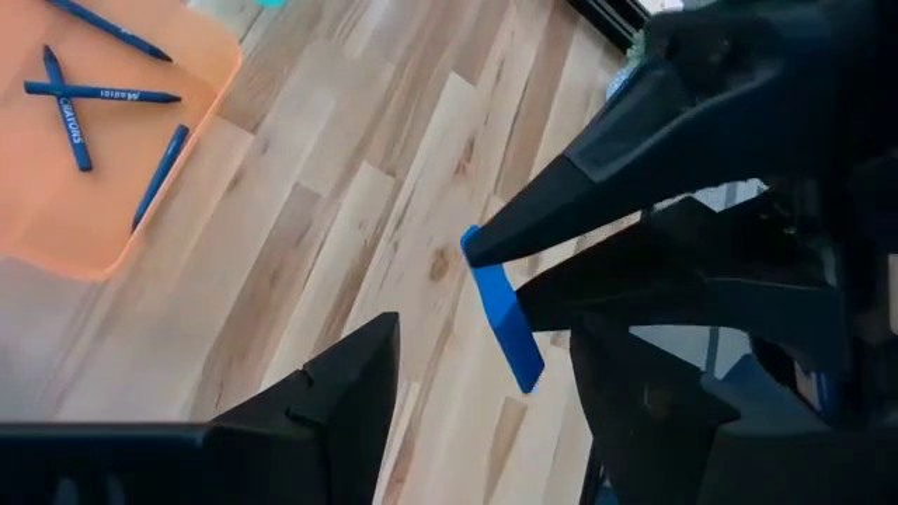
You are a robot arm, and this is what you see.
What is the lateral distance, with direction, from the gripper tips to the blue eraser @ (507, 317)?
3 millimetres right
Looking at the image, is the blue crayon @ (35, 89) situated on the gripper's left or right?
Left
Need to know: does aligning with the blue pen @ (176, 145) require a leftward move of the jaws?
Yep
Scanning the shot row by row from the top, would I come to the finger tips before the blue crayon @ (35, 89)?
Nope
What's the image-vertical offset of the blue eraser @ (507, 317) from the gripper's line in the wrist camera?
6 millimetres up
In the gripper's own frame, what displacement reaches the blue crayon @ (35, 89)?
286 millimetres left; 58 millimetres up; 221 millimetres forward
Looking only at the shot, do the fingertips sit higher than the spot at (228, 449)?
Yep
